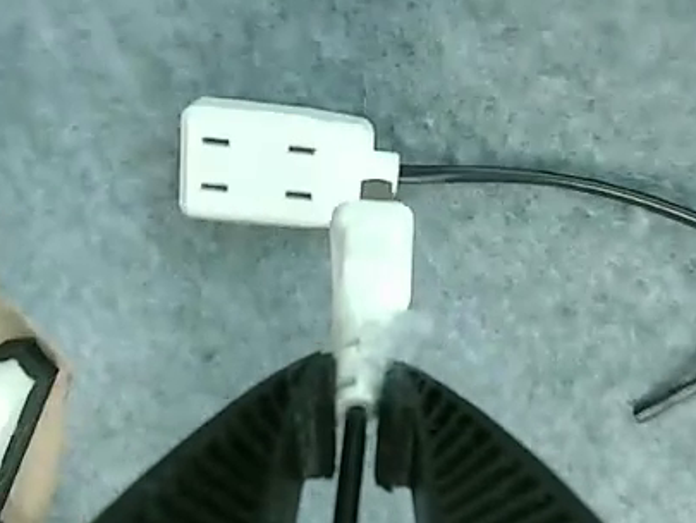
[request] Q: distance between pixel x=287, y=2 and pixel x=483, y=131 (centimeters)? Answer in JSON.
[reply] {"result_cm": 6.3}
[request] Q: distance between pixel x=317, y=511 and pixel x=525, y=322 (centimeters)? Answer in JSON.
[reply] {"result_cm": 9.1}
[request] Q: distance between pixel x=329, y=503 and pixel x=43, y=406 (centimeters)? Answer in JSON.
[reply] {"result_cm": 9.3}
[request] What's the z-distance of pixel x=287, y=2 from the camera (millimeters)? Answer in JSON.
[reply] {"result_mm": 205}
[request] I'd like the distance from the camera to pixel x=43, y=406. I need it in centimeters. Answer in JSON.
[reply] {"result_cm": 24.9}
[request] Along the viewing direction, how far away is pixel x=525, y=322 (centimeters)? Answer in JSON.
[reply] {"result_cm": 22.8}
